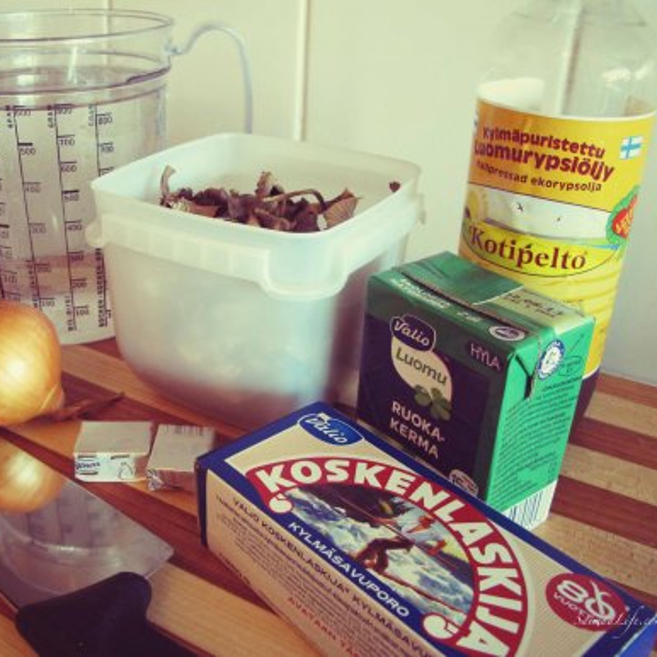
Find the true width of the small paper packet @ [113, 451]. 2.7 cm
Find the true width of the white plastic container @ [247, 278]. 14.4 cm
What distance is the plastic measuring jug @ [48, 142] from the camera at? 60.4 cm
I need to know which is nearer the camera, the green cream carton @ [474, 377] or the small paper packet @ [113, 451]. the green cream carton
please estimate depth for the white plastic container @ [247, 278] 50.9 cm
